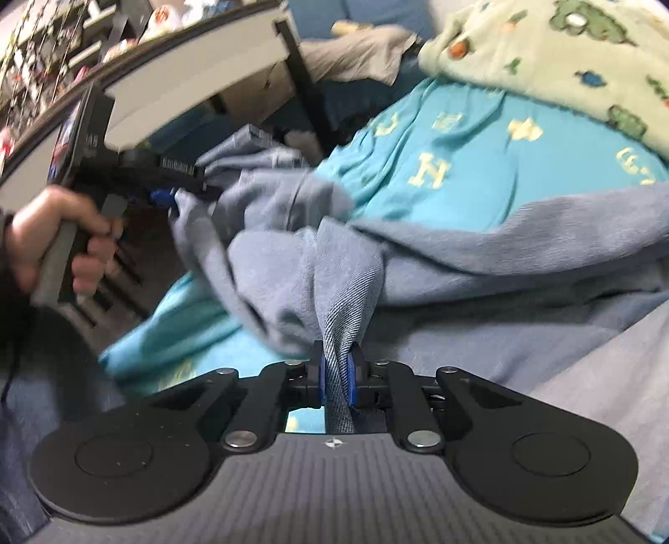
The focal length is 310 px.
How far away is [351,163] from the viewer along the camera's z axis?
1.388 ft

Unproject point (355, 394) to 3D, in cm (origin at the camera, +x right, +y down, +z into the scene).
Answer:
(0.6, 3.6, 9.0)

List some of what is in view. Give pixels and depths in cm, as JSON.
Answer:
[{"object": "sheet", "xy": [439, 138], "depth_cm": 37.5}, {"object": "jeans", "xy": [523, 260], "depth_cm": 13.1}]

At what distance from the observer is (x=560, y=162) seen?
293 millimetres

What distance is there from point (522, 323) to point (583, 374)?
0.171ft

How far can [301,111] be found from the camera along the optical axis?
1089 mm

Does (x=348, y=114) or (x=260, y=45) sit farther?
(x=348, y=114)

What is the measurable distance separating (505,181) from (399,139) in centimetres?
18.9

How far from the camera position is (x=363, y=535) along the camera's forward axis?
33mm

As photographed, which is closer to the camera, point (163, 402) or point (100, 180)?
point (163, 402)

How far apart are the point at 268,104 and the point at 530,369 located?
1.204 meters

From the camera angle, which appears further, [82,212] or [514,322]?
[82,212]

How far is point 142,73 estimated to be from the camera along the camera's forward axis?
0.447m

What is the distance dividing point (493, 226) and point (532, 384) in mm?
163

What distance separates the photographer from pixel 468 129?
0.389 meters

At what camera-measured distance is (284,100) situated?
1.025m

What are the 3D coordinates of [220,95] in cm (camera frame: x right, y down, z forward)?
(-52.2, -79.7, 116.3)

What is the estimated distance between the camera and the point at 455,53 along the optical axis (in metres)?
0.500
